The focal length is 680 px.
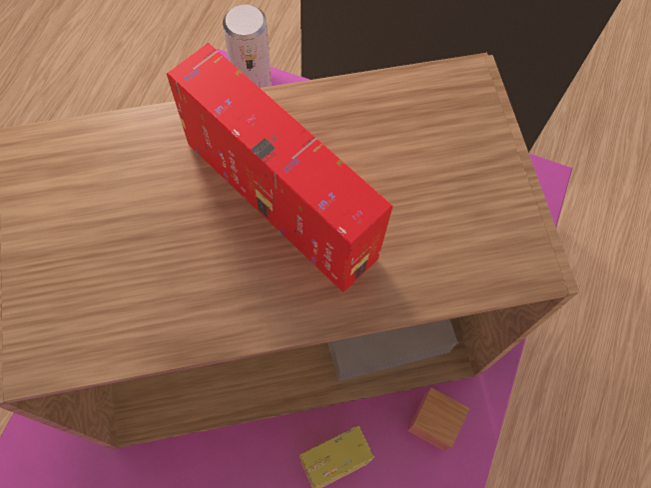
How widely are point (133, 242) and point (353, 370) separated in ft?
1.056

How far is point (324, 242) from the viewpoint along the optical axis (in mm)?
444

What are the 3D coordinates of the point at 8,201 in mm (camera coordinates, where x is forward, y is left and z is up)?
(514, 241, 33)

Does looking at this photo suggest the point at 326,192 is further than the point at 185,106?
No

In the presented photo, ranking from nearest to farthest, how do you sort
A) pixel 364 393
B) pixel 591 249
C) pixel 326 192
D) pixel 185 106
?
pixel 326 192
pixel 185 106
pixel 364 393
pixel 591 249

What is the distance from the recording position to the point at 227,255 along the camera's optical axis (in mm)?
503

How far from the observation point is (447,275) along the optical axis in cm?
50.1

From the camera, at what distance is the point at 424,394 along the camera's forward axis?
0.778m

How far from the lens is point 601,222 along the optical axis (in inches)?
64.34

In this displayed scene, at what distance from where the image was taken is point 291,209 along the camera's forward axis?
1.472 ft

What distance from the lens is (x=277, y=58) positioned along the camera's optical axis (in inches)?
70.41

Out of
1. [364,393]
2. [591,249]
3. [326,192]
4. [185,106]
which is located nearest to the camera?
[326,192]

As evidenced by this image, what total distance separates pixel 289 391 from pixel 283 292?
0.305 metres

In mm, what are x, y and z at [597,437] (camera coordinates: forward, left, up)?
(1446, -570, -406)

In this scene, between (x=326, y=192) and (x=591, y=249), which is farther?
(x=591, y=249)

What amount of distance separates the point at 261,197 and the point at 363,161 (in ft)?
0.321

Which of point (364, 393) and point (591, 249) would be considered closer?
point (364, 393)

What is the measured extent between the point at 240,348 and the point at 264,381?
306 mm

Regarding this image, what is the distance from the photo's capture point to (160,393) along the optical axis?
76.3cm

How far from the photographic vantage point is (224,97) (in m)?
0.443

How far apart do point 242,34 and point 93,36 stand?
1.171m

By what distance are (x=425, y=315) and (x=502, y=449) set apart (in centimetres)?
105.6

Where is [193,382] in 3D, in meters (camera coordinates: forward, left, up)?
(0.769, 0.149, -0.156)
